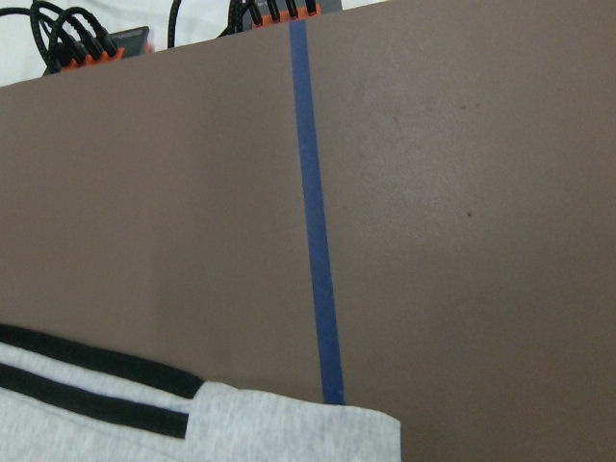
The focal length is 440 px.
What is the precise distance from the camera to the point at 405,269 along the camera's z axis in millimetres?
216

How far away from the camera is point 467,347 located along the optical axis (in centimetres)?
20.1

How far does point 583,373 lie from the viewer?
190mm

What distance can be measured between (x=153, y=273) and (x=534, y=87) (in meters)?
0.224

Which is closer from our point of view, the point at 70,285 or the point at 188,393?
the point at 188,393

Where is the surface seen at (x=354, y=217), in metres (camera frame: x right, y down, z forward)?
(0.023, -0.006, 0.229)

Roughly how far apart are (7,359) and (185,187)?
0.130 metres

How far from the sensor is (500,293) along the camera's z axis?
205 millimetres

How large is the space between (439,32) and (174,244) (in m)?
0.190

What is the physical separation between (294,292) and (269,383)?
0.045m

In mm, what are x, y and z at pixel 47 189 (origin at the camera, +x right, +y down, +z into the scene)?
(-158, -24, 268)

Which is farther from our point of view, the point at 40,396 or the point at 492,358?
the point at 40,396

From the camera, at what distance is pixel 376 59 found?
0.254 metres

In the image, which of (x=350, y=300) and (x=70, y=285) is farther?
(x=70, y=285)

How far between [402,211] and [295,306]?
7.2cm

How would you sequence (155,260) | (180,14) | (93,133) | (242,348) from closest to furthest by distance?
1. (242,348)
2. (155,260)
3. (93,133)
4. (180,14)

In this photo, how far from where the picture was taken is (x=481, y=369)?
197 mm

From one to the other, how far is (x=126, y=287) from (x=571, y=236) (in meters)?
0.224

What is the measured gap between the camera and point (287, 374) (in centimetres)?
21.1

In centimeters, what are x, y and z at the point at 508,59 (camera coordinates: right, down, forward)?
(10.8, -9.2, 24.0)

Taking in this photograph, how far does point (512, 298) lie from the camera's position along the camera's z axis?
204 millimetres

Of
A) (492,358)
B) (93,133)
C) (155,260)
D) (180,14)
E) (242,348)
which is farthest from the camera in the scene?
(180,14)

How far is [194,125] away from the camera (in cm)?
26.3
